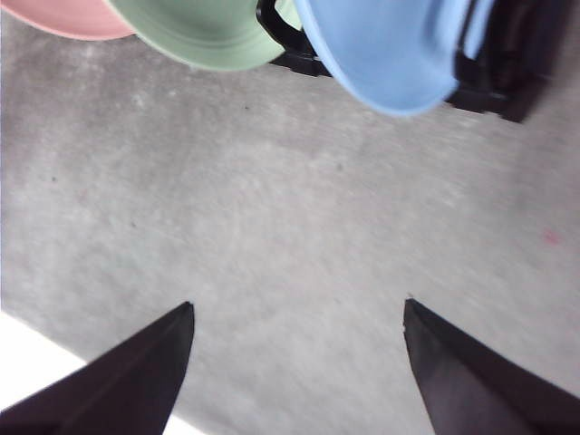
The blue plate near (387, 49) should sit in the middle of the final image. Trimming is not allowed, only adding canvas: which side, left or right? right
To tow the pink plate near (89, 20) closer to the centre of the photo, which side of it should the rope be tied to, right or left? right
